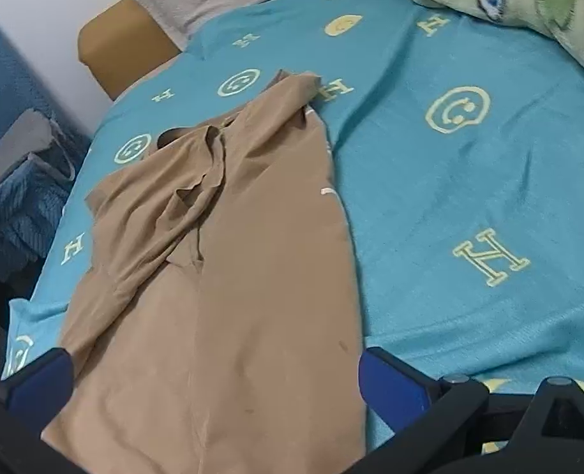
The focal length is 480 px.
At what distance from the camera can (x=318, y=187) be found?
0.402 metres

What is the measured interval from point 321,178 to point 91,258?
0.286 meters

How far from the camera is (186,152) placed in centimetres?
54.2

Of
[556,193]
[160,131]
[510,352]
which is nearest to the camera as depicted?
[510,352]

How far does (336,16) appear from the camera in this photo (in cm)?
75.2

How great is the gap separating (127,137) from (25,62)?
71.1 cm

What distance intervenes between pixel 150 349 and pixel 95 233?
224 millimetres

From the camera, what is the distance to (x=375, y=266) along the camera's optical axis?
346mm

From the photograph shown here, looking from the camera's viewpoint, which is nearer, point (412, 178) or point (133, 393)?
point (133, 393)

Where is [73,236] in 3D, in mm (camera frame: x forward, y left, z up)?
(618, 306, 1)

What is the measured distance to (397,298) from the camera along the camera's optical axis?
31.7cm

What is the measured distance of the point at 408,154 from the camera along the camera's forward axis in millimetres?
433

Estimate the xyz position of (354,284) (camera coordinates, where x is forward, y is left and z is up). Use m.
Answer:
(0.326, -0.044, -0.032)

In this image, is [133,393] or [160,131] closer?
[133,393]

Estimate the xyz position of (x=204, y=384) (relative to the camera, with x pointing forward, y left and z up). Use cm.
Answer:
(30.3, 5.7, -9.9)

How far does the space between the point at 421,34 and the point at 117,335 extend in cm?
52.8

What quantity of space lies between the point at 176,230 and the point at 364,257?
192mm

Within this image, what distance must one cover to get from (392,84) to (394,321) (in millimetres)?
335

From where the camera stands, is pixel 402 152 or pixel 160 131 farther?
pixel 160 131

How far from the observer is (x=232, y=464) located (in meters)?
0.249

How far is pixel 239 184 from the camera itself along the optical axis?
18.20 inches

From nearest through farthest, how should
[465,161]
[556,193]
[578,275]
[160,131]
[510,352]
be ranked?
[510,352], [578,275], [556,193], [465,161], [160,131]

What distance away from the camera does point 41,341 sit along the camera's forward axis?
18.32 inches
